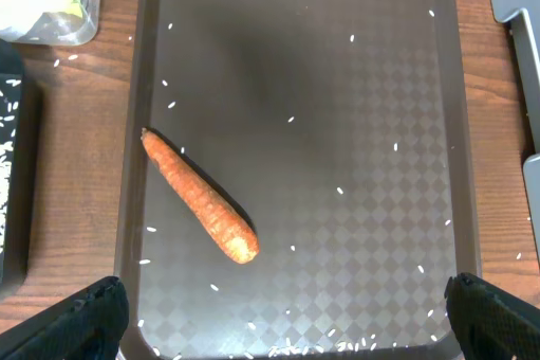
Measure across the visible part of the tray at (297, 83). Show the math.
True size ≈ 31.1 cm
Edges: (124, 170), (469, 170)
Size in the image = 469 - 124 = 345 px
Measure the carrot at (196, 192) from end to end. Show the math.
True size ≈ 13.3 cm
Edges: (142, 129), (252, 257)
Size in the image = √((252 - 142)² + (257 - 129)²) = 169 px
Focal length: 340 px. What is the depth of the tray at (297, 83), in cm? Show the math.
Distance = focal length × true size / size in the image = 340 × 31.1 / 345 = 30.6 cm
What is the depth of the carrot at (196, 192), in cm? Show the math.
Distance = focal length × true size / size in the image = 340 × 13.3 / 169 = 26.8 cm
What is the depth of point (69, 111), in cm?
27.3
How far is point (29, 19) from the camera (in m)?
0.243
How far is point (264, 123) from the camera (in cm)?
29.8
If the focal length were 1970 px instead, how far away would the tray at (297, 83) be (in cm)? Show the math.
Distance = focal length × true size / size in the image = 1970 × 31.1 / 345 = 177.6 cm
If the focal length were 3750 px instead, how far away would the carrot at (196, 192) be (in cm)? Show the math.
Distance = focal length × true size / size in the image = 3750 × 13.3 / 169 = 295.1 cm
